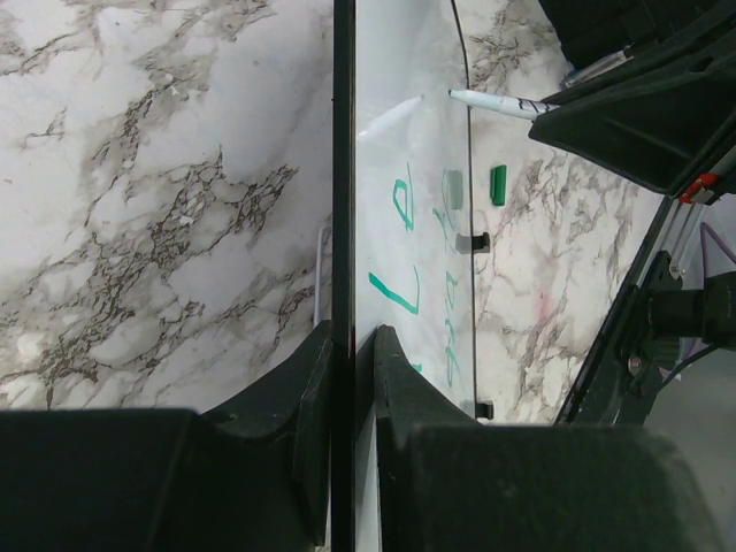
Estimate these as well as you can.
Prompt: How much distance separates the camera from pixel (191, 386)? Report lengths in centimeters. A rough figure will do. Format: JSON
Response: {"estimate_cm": 29}

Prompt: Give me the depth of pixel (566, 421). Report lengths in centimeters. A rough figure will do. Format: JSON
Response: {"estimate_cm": 50}

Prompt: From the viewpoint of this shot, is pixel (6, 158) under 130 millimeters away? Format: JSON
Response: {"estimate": false}

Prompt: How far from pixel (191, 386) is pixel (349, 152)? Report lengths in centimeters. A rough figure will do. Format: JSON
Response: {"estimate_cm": 22}

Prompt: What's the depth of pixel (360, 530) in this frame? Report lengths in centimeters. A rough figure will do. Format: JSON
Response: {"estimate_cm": 12}

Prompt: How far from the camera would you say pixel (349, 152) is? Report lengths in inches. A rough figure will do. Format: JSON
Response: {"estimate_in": 5}

